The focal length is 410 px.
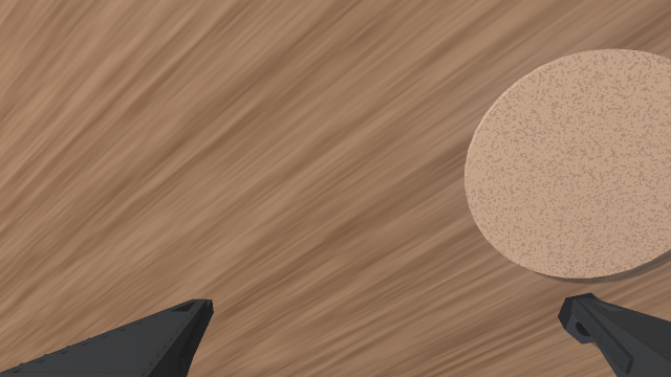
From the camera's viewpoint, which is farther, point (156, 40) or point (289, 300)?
point (289, 300)

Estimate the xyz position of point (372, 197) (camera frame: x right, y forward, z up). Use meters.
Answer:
(0.017, 0.194, -0.004)

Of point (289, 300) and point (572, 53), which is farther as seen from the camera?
point (289, 300)

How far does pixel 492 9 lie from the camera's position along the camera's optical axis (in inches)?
6.29

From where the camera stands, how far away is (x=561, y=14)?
15.7 centimetres

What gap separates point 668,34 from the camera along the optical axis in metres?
0.154

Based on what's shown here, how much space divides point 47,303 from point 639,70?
1.061 ft

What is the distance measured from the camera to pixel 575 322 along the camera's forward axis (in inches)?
7.43

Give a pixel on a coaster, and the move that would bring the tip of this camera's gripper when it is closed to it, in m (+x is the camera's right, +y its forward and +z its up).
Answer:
(577, 165), offset (0.085, 0.060, 0.041)

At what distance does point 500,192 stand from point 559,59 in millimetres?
57

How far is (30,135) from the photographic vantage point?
0.211m

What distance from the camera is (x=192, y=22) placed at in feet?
0.588

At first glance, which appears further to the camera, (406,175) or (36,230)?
(36,230)

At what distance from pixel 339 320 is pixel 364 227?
57 mm

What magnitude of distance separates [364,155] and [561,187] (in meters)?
0.085

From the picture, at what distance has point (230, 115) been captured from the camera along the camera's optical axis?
0.627 ft

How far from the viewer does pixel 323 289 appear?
21.6 cm

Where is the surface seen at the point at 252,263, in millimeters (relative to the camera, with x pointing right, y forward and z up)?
(-44, 217, -39)
